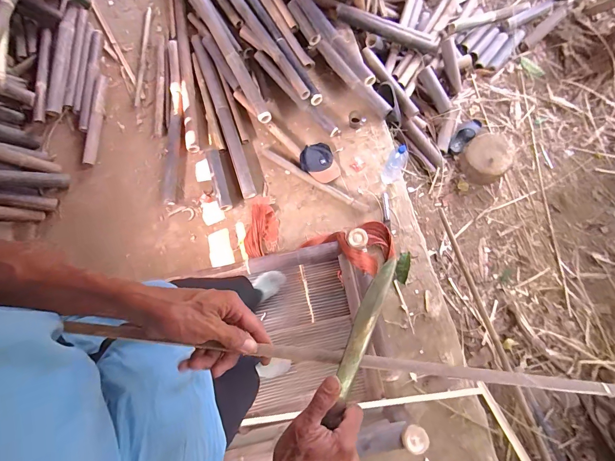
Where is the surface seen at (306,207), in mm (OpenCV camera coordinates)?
(-6, -122, 1673)

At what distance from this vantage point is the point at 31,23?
1.799 metres

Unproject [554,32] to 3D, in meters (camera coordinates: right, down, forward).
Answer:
(1.524, -1.223, 1.955)

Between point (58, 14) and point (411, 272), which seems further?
point (58, 14)

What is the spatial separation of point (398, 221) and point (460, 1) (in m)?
1.559

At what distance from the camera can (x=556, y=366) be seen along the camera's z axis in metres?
1.560

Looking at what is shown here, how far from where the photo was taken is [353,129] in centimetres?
172.1

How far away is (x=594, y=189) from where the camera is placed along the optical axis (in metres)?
1.793

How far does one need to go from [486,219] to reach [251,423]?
1.607 meters

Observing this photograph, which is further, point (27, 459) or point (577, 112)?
point (577, 112)

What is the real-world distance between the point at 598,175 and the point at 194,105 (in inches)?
91.98

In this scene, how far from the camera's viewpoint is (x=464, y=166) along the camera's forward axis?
6.187ft

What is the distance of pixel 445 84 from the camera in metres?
1.957

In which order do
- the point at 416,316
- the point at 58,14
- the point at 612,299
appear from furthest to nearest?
the point at 58,14 > the point at 612,299 > the point at 416,316

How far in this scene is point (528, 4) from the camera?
6.622 feet

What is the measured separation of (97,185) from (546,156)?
2.584m

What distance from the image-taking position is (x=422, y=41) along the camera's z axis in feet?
6.172

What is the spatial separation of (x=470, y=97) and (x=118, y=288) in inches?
86.21

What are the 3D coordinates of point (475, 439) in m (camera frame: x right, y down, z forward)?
(0.718, 0.893, 1.353)

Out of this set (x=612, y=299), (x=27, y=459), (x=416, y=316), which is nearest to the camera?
(x=27, y=459)

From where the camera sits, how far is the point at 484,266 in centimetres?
176.8

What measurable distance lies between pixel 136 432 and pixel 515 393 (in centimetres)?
180.6
